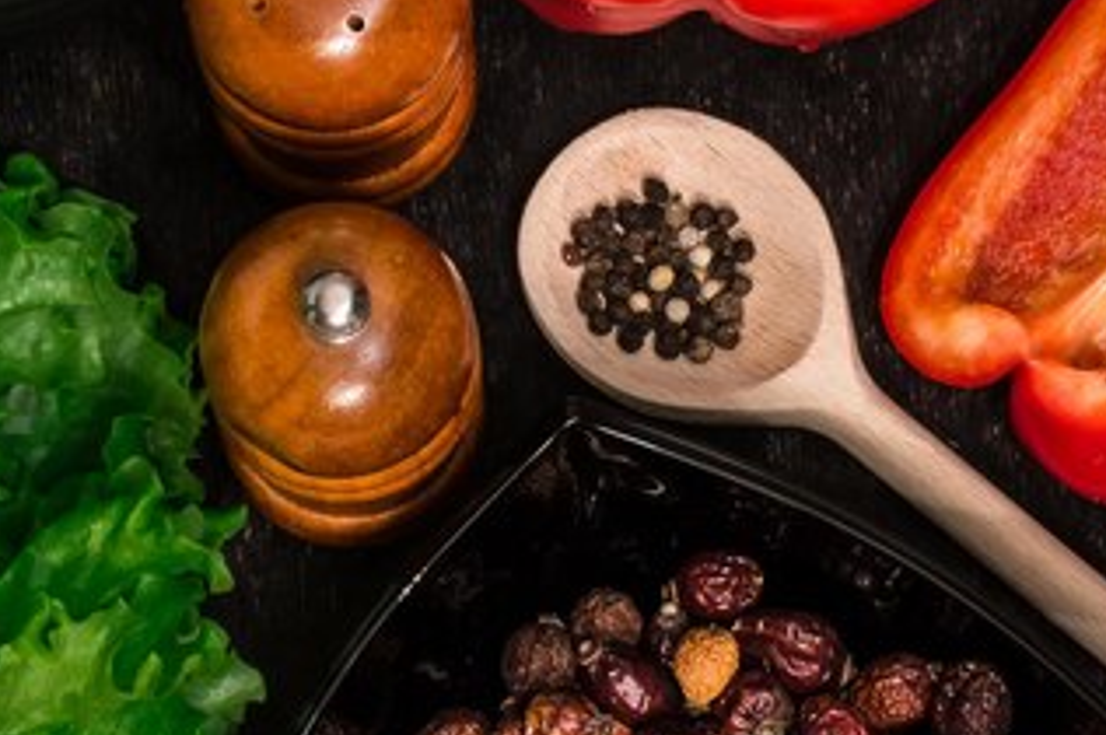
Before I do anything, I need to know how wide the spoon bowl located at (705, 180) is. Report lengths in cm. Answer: Maybe 5 cm.
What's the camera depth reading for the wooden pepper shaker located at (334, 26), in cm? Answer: About 58 cm.
